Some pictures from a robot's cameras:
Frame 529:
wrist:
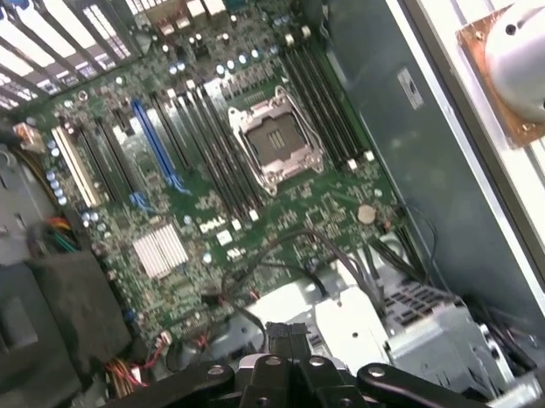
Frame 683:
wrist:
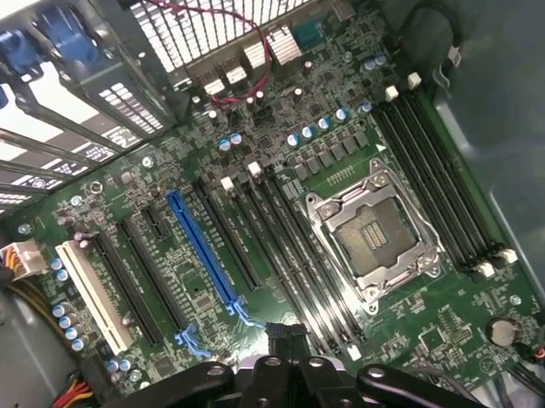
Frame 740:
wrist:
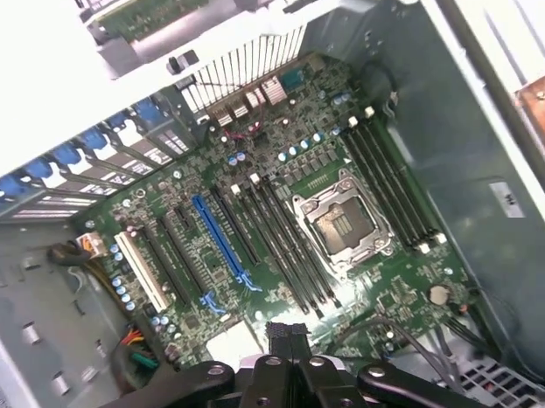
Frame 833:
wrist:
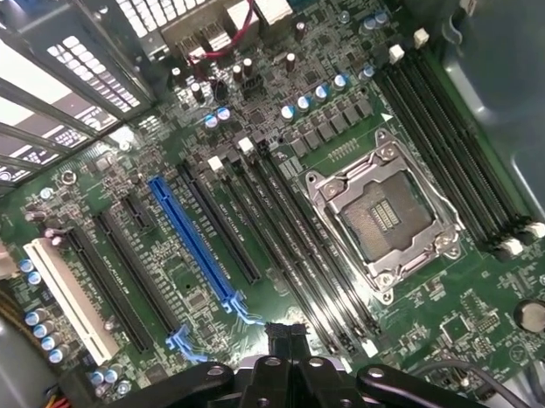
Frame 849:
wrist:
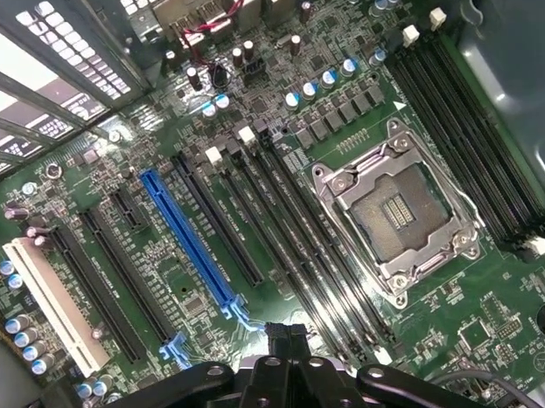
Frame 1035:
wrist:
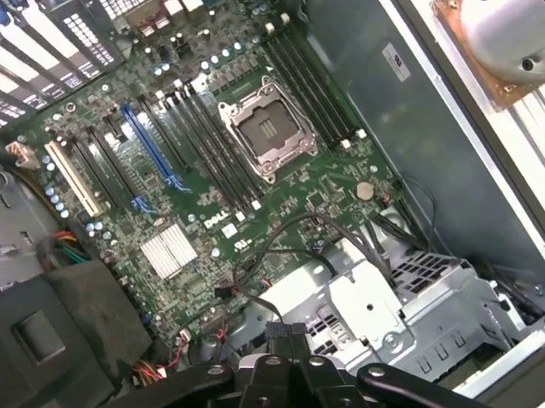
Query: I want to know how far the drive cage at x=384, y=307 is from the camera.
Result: In this image, the depth of the drive cage at x=384, y=307 is roughly 0.296 meters.
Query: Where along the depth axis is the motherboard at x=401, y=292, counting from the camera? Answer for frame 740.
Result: The motherboard at x=401, y=292 appears at a camera distance of 0.361 meters.
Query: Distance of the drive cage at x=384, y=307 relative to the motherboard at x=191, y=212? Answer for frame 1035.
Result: Straight-line distance, the motherboard at x=191, y=212 to the drive cage at x=384, y=307: 0.211 meters.
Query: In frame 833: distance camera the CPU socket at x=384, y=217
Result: The CPU socket at x=384, y=217 sits 0.231 meters from the camera.
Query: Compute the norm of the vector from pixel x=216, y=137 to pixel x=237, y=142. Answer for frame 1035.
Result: Going straight from pixel x=216, y=137 to pixel x=237, y=142 covers 0.023 meters.
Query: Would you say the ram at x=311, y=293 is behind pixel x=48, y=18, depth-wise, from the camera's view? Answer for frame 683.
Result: Yes.
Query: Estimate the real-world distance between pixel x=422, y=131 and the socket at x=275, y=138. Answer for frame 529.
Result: Between pixel x=422, y=131 and the socket at x=275, y=138, the distance is 0.151 meters.
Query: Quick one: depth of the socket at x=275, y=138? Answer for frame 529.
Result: As far as I can tell, the socket at x=275, y=138 is 0.368 meters from the camera.
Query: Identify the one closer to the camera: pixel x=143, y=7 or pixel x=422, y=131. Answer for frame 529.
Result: Measured from the camera, the closer of pixel x=143, y=7 and pixel x=422, y=131 is pixel x=422, y=131.
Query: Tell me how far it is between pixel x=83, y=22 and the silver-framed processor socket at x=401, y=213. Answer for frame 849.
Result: The actual distance between pixel x=83, y=22 and the silver-framed processor socket at x=401, y=213 is close to 0.190 meters.
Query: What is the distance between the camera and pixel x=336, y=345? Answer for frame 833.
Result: The z-distance from the camera to pixel x=336, y=345 is 0.226 meters.
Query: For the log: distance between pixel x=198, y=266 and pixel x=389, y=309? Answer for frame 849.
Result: Pixel x=198, y=266 and pixel x=389, y=309 sit about 0.120 meters from each other.
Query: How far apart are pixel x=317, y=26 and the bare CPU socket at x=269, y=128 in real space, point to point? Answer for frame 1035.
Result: From pixel x=317, y=26 to the bare CPU socket at x=269, y=128 it is 0.116 meters.
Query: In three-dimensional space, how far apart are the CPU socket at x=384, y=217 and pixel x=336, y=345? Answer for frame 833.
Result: distance from the CPU socket at x=384, y=217 to pixel x=336, y=345 is roughly 0.090 meters
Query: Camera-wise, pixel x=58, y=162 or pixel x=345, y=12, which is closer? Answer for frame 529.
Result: Of pixel x=58, y=162 and pixel x=345, y=12, the lower depth value goes to pixel x=345, y=12.
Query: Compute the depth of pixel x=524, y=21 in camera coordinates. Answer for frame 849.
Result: The depth of pixel x=524, y=21 is 0.180 meters.
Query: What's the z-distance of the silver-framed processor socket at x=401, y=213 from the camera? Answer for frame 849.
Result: The silver-framed processor socket at x=401, y=213 is at a depth of 0.213 meters.
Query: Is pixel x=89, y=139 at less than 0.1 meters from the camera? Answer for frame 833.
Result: No.
